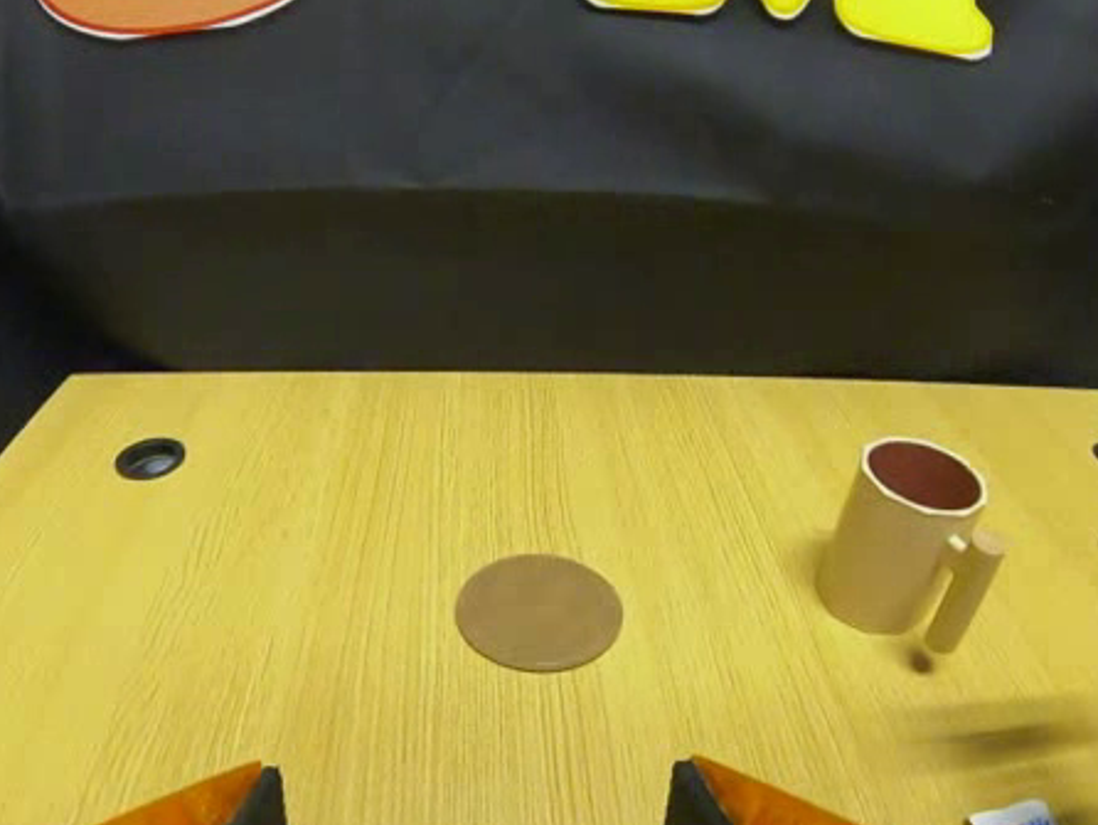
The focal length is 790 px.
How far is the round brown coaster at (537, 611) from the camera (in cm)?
42.8
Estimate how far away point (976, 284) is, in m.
0.58
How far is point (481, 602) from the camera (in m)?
0.42
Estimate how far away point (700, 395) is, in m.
0.63
